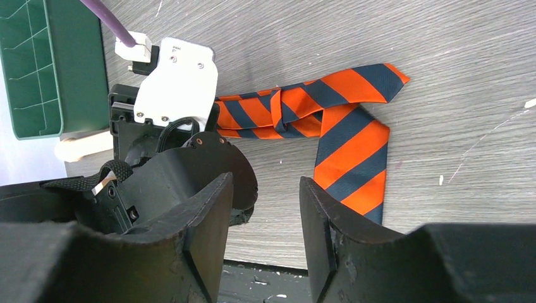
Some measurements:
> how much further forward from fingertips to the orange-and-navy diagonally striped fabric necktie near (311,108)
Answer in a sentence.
The remaining forward travel before the fingers are even with the orange-and-navy diagonally striped fabric necktie near (311,108) is 12.2 centimeters.
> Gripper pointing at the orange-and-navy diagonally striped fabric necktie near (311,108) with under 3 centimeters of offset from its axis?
no
